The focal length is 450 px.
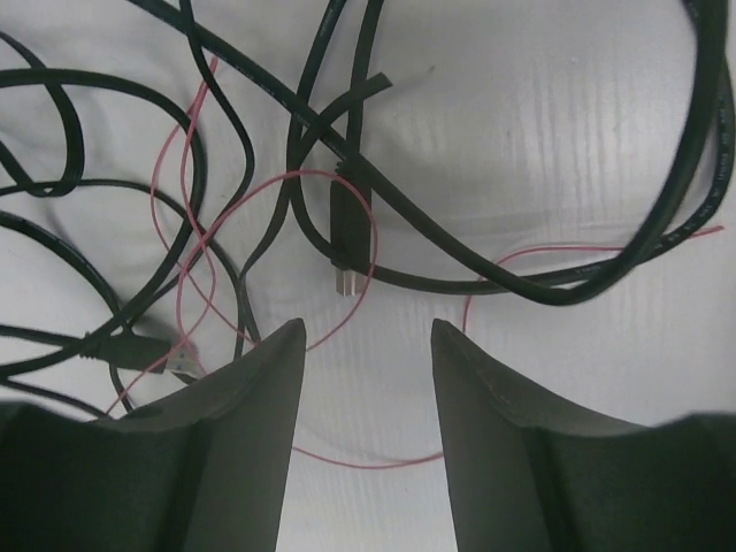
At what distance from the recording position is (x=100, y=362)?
23.5cm

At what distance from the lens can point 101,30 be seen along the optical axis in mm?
180

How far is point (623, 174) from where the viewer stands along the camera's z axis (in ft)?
0.514

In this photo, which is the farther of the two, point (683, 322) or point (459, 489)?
point (683, 322)

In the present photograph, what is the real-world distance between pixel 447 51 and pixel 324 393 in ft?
0.501

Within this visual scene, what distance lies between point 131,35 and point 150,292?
109 millimetres

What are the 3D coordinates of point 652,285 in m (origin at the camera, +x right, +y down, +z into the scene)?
(0.106, 0.001, 0.166)

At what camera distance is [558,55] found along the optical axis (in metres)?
0.150

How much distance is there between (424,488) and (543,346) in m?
0.093

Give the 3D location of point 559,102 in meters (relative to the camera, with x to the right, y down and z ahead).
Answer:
(0.066, -0.062, 0.154)

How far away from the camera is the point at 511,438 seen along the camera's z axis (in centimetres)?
6.7

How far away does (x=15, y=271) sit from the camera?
0.228 meters

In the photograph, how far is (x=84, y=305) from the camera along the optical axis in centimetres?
22.5

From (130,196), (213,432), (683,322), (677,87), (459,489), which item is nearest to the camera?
(213,432)

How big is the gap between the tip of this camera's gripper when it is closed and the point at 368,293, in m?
0.043

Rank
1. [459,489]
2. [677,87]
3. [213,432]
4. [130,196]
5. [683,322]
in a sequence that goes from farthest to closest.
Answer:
[130,196], [683,322], [677,87], [459,489], [213,432]

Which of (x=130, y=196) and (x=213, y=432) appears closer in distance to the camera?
(x=213, y=432)

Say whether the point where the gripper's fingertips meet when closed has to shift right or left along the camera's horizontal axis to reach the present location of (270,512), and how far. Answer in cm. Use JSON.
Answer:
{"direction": "left", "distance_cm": 2.1}

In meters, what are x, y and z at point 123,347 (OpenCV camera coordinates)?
(-0.112, 0.030, 0.204)

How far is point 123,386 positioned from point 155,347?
47mm

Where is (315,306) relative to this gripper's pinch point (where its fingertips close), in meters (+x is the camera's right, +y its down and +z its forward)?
(-0.022, -0.007, 0.049)

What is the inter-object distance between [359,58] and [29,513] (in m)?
0.160

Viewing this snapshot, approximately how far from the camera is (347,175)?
0.545 ft

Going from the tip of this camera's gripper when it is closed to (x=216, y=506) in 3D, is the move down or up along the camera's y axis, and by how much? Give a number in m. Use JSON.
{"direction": "down", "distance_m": 0.017}

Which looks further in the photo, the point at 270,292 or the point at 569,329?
the point at 270,292

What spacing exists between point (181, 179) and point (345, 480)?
0.535ft

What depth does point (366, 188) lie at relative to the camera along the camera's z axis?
0.167m
